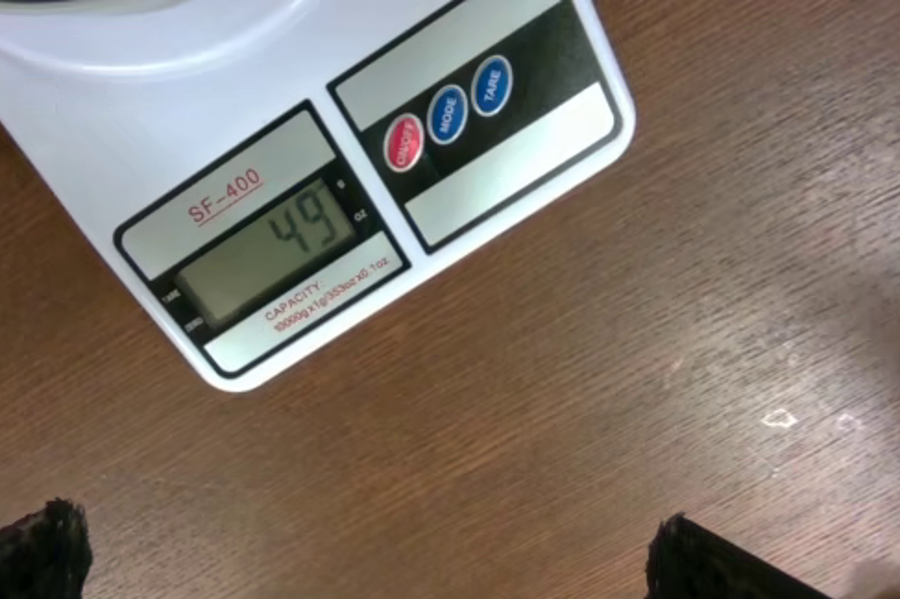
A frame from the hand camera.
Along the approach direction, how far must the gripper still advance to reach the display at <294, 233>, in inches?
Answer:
3.9 inches
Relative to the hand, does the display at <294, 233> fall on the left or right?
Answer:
left
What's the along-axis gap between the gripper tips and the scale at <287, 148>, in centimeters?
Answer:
10.2 centimeters
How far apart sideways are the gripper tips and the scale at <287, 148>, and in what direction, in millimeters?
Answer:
25 millimeters to the left
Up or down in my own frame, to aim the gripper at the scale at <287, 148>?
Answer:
up
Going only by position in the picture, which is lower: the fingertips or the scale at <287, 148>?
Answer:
the fingertips
